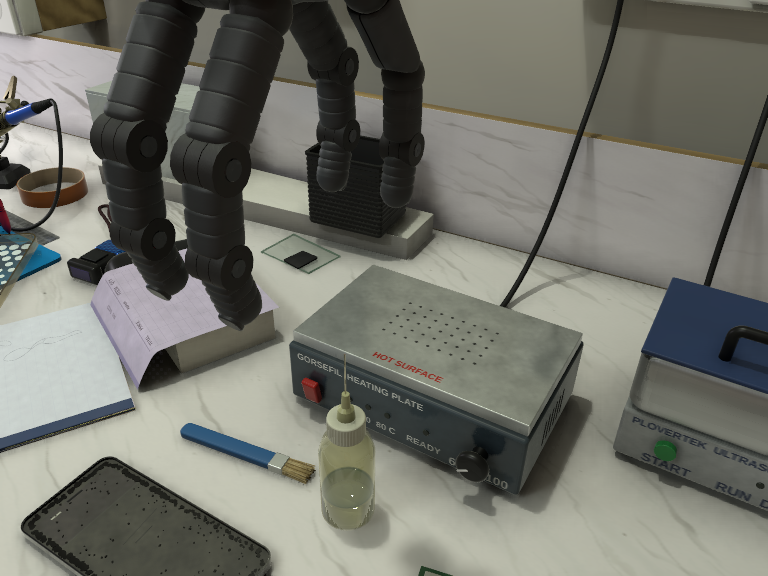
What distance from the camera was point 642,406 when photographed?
0.463 m

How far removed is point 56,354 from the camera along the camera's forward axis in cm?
58.3

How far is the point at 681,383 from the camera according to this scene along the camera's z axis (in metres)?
0.438

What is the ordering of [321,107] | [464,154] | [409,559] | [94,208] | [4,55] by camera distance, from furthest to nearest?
[4,55] → [94,208] → [464,154] → [409,559] → [321,107]

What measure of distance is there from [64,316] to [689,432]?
55.9 centimetres

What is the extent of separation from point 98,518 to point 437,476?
0.236m

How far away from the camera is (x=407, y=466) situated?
0.486 meters

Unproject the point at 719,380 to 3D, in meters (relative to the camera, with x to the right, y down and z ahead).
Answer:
(0.220, 0.061, 0.425)

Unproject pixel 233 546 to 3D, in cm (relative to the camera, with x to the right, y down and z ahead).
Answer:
(-9.8, 16.8, 42.1)

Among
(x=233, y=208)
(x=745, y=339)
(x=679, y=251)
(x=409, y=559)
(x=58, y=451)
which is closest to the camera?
(x=233, y=208)

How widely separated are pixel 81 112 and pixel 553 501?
36.14 inches

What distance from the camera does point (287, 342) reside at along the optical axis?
0.609 metres

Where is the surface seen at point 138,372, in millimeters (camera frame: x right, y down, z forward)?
(-208, 72, 549)

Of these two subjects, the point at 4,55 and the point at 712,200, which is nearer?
the point at 712,200

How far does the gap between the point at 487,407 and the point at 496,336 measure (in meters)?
0.081

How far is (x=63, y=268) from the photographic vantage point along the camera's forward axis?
71.2cm

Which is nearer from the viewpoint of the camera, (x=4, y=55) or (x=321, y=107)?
(x=321, y=107)

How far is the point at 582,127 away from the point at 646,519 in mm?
372

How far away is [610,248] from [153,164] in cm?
58.5

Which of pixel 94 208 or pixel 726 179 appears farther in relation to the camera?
pixel 94 208

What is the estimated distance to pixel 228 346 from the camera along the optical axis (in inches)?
23.08

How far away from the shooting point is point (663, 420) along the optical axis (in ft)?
1.513

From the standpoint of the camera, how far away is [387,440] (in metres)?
0.508
